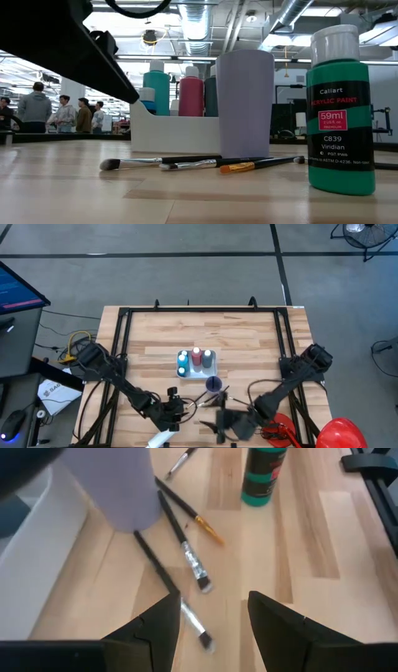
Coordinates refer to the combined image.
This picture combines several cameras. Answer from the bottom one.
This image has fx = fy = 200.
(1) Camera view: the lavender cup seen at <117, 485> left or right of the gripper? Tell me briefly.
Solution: Should be left.
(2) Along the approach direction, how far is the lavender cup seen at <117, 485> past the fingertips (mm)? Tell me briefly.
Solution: Approx. 72 mm.
